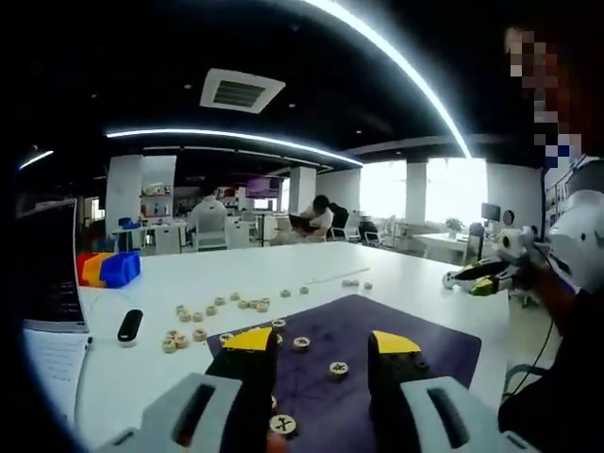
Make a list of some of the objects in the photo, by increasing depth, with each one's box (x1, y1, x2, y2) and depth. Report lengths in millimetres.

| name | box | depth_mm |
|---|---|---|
| dark purple mat | [274, 295, 481, 453] | 315 |
| white office chair | [193, 212, 227, 251] | 2460 |
| laptop | [289, 214, 319, 232] | 2550 |
| green potted plant | [445, 218, 462, 239] | 2707 |
| white office chair | [330, 212, 361, 242] | 3926 |
| white office chair | [364, 215, 395, 246] | 4688 |

